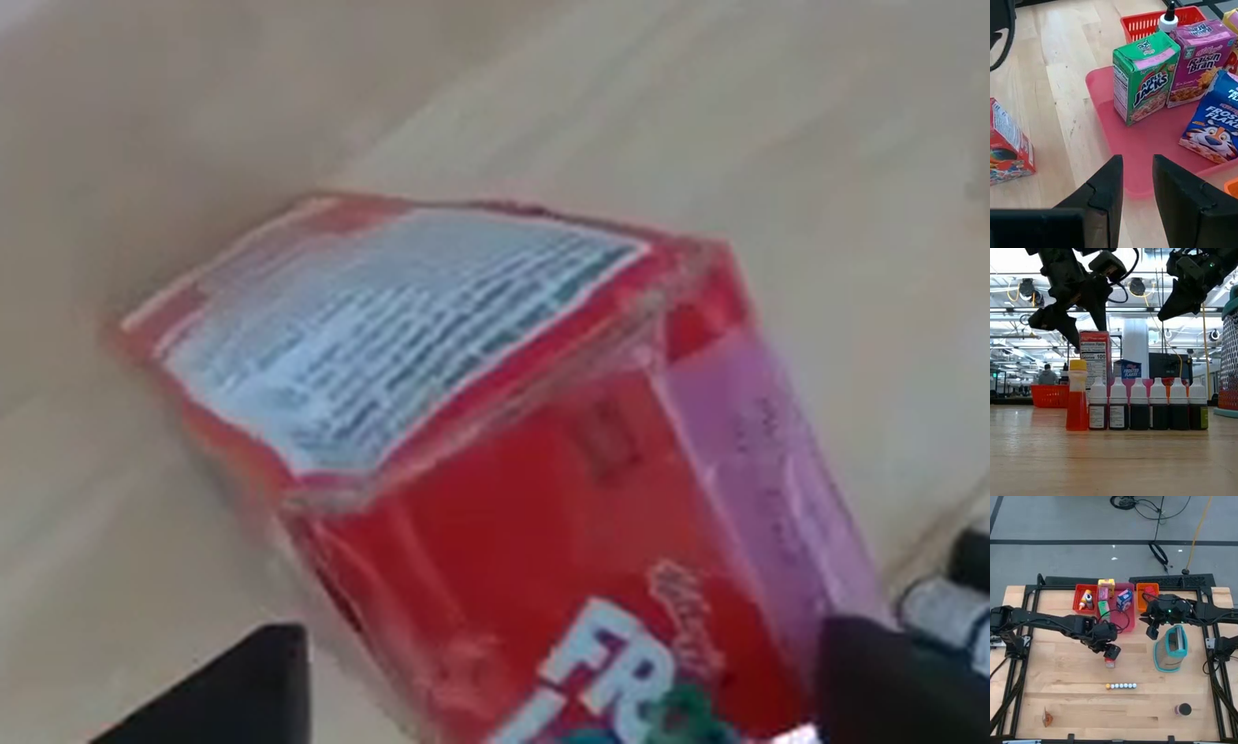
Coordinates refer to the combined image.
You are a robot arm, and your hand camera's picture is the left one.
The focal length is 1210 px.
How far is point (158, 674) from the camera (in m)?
0.211
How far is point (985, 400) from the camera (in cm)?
26.6
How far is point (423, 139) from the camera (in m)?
0.210
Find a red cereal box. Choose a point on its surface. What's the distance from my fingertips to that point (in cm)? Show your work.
Where the fingertips would meet: pixel (557, 661), depth ≈ 11.0 cm
Red cereal box: pixel (534, 574), depth ≈ 9.2 cm
Ahead = object depth − fingertip depth = 9.2 − 11.0 = -1.8 cm
Right of the fingertips ≈ -0.3 cm
Down from the fingertips ≈ -1.0 cm
Total distance = √(ahead² + right² + down²) = √((-1.8)² + (-0.3)² + (-1.0)²) = 2.1 cm
